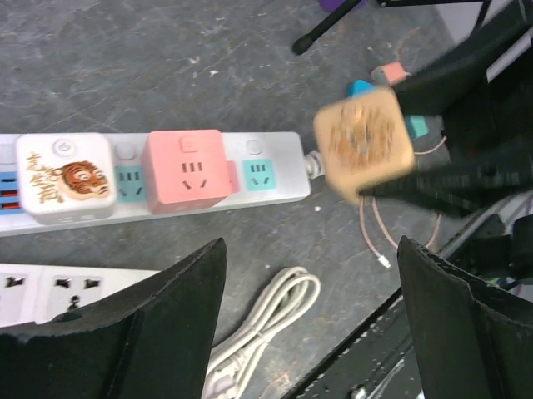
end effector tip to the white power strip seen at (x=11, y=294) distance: 25.5 centimeters
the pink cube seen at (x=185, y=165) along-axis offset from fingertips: 12.6 centimeters
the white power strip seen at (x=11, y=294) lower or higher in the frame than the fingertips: lower
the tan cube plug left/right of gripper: right
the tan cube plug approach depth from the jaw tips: 9.1 centimeters
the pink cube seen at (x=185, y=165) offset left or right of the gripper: 10.3 centimeters to the left
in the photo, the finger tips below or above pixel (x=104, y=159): below
